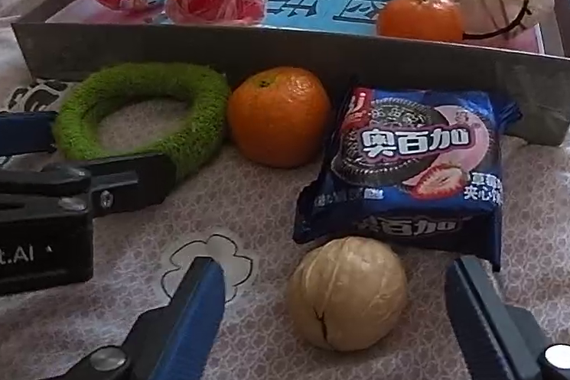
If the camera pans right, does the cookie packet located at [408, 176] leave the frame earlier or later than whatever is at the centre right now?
Later.
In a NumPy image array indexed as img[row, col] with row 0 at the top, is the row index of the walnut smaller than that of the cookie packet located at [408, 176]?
No.
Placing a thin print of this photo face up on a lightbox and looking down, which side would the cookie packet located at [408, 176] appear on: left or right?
Right.
